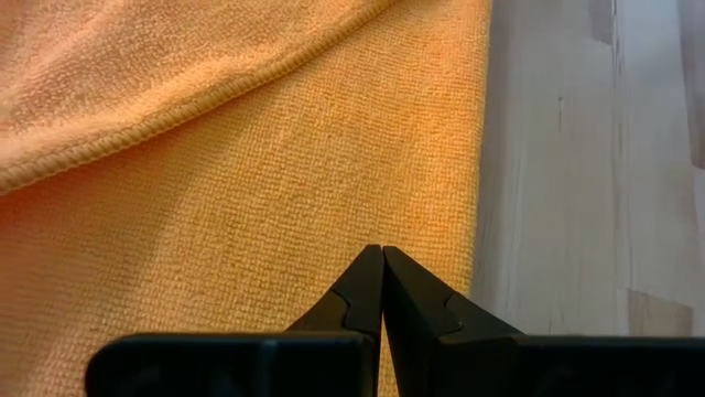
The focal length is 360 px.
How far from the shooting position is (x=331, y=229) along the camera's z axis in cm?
11.4

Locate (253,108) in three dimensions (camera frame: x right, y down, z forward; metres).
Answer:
(-0.034, -0.032, 0.121)

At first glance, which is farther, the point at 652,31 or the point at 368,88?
the point at 652,31

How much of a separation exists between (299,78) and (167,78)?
0.043 metres

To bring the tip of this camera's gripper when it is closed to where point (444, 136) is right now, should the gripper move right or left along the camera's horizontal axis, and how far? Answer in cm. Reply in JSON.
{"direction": "right", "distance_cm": 2.3}

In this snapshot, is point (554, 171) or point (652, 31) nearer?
point (554, 171)

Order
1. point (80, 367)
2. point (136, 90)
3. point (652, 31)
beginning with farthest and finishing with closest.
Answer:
point (652, 31), point (136, 90), point (80, 367)

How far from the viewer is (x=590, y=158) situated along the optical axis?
6.18 inches

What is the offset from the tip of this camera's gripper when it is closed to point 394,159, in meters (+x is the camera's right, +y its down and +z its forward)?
(0.004, -0.034, 0.016)

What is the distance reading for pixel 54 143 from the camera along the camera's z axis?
0.311 feet

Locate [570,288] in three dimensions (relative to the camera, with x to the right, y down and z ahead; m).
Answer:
(0.083, 0.033, 0.136)

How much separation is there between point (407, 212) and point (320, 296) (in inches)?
1.54

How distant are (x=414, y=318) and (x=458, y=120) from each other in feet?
0.289

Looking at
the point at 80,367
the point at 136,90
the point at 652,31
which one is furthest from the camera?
the point at 652,31

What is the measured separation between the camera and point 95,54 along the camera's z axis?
11.1 cm

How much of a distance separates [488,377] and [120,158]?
113 millimetres

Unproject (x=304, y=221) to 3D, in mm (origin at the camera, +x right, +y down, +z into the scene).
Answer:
(-16, 6, 113)

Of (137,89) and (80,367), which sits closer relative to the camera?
(80,367)

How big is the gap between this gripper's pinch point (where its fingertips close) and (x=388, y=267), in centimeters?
2.2

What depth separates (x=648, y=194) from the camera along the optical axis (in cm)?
15.8

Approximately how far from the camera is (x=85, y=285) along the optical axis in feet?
0.316

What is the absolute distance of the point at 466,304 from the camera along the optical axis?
6.9 cm

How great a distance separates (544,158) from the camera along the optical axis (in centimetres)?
15.2

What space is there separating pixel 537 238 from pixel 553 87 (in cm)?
7.5

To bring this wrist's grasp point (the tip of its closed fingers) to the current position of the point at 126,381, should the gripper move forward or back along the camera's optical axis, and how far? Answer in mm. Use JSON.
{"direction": "back", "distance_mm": 74}

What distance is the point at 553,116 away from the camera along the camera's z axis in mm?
160

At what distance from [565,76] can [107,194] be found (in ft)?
0.633
